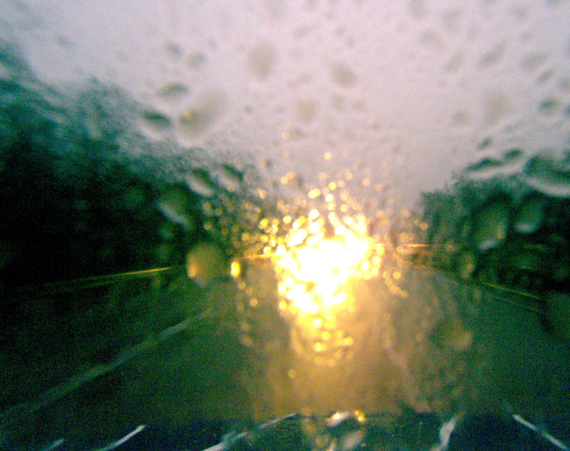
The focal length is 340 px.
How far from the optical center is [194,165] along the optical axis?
61453 mm

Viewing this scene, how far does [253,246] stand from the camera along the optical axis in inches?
1825

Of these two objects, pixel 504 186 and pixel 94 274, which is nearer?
pixel 94 274

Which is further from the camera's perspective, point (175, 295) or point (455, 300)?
point (175, 295)

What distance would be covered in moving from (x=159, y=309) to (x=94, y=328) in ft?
6.56

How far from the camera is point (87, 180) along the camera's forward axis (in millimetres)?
40294

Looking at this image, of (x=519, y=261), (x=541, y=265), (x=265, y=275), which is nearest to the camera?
(x=541, y=265)

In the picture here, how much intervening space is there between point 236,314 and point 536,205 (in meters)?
75.9

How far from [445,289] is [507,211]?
67.8 m

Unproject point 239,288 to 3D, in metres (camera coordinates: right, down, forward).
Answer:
(-1.71, 2.52, 13.95)

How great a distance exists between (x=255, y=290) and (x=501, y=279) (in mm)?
9387

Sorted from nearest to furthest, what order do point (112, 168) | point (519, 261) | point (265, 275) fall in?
point (519, 261), point (265, 275), point (112, 168)

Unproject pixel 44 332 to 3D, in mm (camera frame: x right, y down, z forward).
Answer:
(-4932, 2279, 8034)

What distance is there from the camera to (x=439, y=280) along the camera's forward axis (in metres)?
13.5

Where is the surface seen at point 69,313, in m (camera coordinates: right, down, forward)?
(-5.56, 2.37, 10.05)

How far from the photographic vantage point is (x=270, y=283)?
591 inches

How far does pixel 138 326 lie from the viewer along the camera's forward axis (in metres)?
7.99

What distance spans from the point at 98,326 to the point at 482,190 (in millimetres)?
80195

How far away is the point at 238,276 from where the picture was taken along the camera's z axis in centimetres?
1918

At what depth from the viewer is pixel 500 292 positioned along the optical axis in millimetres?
9636

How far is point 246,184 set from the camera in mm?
73463

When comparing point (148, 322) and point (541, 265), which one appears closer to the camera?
point (148, 322)

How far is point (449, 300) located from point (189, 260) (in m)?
21.6
